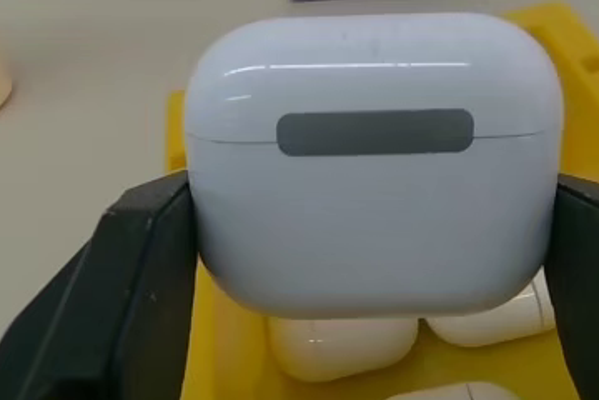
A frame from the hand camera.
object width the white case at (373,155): 4.9cm
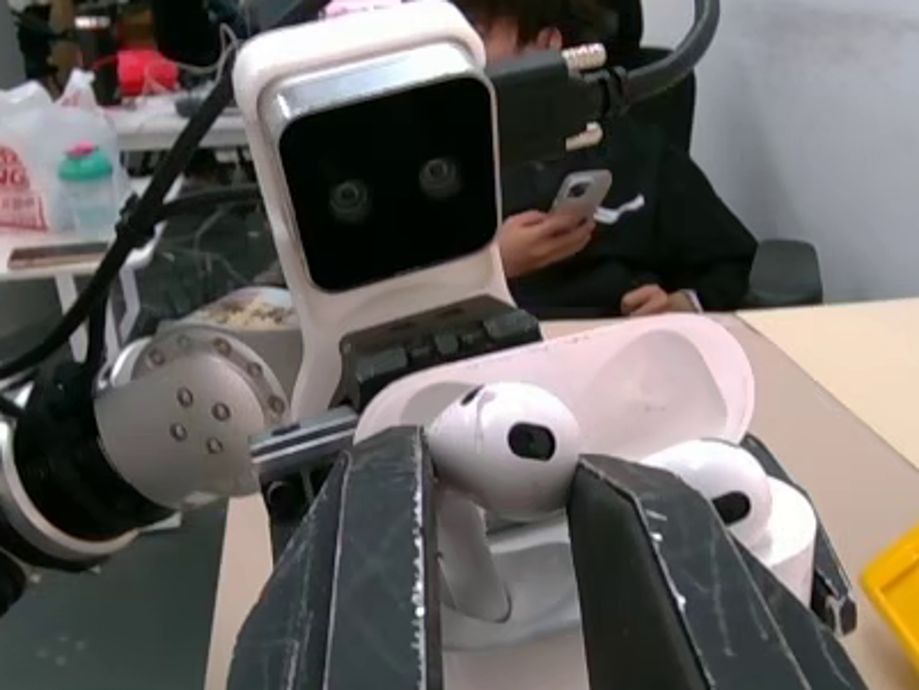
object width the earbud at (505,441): 1.6cm
